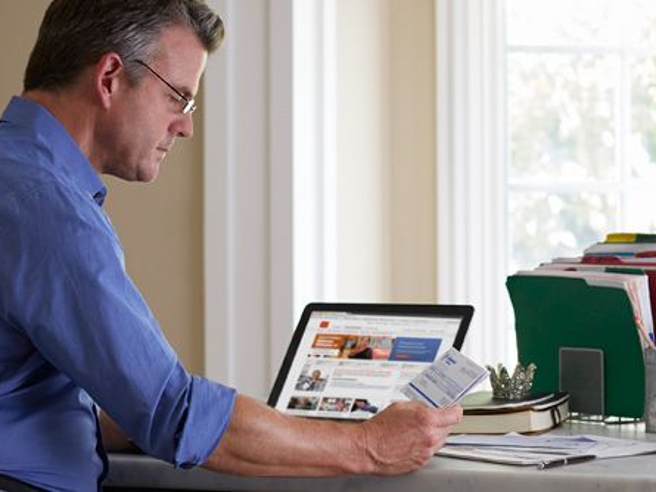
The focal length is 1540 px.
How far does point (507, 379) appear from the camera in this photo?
7.95 feet

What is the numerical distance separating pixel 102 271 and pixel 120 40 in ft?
1.37

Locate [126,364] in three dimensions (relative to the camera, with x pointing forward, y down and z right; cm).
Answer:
(180, 14, -24)

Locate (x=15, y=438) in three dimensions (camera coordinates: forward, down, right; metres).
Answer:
(1.90, 0.24, -0.38)

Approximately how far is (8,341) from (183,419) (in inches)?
9.2

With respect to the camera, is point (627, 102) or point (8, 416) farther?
point (627, 102)

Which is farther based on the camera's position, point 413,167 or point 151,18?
point 413,167

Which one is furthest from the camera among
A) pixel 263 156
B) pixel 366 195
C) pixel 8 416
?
pixel 366 195

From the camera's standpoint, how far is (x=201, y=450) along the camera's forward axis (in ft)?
6.19

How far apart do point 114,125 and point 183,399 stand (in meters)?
0.45

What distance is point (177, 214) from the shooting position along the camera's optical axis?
146 inches

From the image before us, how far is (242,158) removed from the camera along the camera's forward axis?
3.67 m

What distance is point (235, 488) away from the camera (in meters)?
2.12

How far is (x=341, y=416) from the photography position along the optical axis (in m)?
2.31

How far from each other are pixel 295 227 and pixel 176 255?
30cm

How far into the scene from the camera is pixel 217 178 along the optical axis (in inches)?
144

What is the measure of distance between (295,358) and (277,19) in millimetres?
1407

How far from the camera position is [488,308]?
15.5 feet

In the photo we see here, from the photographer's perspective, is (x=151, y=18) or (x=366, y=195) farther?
(x=366, y=195)

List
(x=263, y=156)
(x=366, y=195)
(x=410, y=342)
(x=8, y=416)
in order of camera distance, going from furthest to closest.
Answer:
(x=366, y=195), (x=263, y=156), (x=410, y=342), (x=8, y=416)

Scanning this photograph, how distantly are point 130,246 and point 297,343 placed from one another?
1.38 m

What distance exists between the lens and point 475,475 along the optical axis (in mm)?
1975

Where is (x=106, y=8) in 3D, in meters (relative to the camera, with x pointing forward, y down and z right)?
(2.10, -0.32, -0.30)
